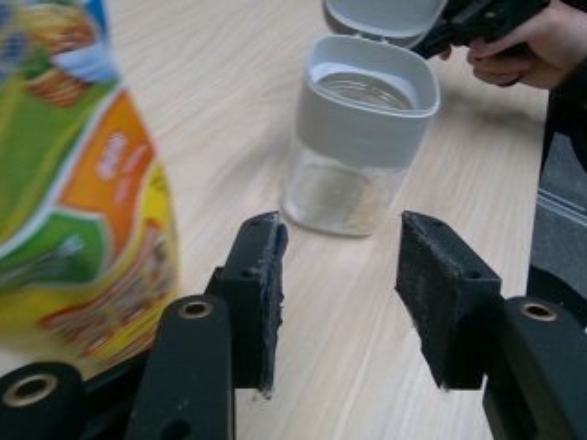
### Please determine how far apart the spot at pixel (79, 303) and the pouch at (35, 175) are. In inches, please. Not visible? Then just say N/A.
1.6 in or so.

